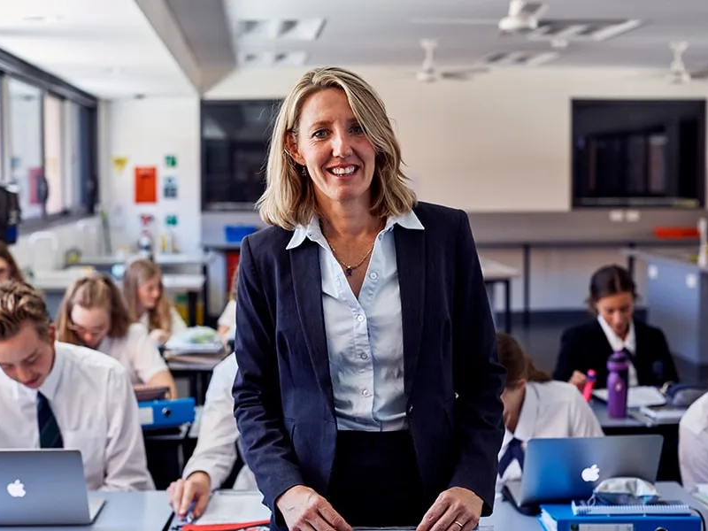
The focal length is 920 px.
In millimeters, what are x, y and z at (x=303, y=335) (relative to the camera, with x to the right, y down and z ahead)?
(-86, 119, 1553)

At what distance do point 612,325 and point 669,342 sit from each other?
165 inches

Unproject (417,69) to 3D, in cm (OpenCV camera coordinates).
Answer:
(66, -205, 967)

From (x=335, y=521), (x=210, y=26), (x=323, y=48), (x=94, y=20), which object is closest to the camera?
(x=335, y=521)

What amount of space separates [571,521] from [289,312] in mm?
947

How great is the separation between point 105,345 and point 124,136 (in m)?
6.33

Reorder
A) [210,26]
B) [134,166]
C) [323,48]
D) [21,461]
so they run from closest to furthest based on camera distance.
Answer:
[21,461]
[210,26]
[323,48]
[134,166]

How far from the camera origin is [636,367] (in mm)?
4303

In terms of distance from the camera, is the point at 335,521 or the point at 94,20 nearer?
the point at 335,521

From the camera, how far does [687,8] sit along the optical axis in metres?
6.24

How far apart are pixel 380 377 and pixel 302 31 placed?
611cm

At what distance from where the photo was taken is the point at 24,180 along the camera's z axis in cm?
756

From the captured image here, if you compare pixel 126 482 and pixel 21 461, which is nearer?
pixel 21 461

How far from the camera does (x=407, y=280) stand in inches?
62.0

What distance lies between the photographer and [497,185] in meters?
10.2

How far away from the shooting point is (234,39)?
25.1 ft

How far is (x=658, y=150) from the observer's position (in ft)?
34.2

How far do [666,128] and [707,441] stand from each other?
8.34m

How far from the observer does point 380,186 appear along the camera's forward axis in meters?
1.64

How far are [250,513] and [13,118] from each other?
600cm

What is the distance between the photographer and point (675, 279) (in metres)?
8.01

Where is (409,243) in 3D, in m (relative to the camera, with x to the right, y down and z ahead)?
(0.10, -0.04, 1.60)

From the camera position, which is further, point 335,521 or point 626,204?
point 626,204
